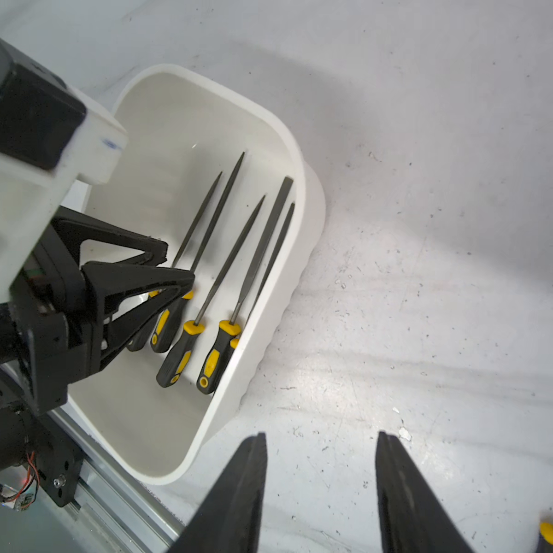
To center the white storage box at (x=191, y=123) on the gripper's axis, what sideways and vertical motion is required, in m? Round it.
0.11 left, then 0.08 up
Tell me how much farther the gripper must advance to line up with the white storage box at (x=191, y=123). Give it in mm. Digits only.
211
